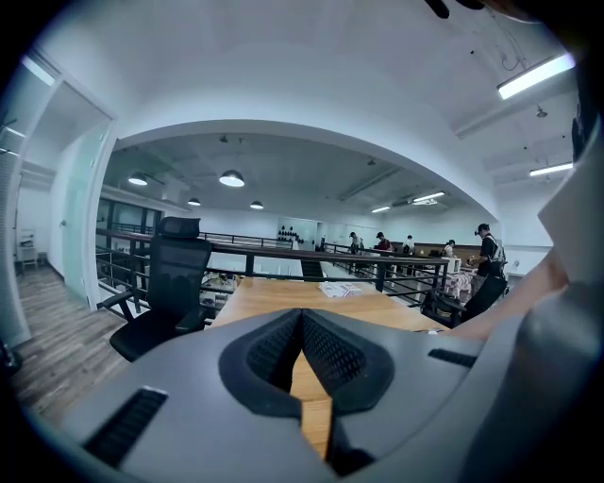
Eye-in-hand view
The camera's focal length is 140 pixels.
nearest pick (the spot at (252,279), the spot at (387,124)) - The spot at (252,279)
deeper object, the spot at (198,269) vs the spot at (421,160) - The spot at (421,160)
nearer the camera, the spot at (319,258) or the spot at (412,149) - The spot at (319,258)
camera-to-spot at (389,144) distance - 1.44 m
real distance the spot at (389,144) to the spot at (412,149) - 0.49 m
